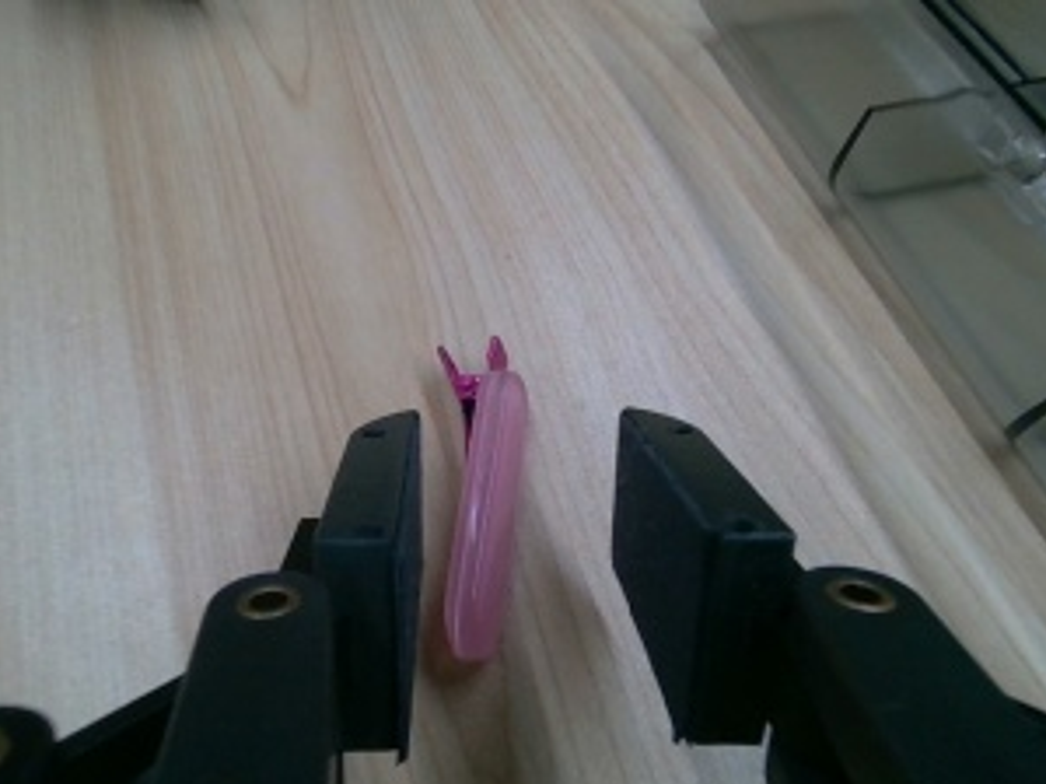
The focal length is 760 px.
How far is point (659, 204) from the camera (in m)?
0.159
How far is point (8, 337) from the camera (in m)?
0.134
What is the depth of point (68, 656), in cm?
10.9
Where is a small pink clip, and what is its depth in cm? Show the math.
Pixel: (491, 393)
Endpoints: (482, 376), (490, 656)
Apparent size = √((490 - 482)² + (656 - 376)²) = 280 px
Real size ≈ 4.6 cm
Depth = focal length · real size / apparent size = 760 · 4.6 / 280 = 12.5 cm
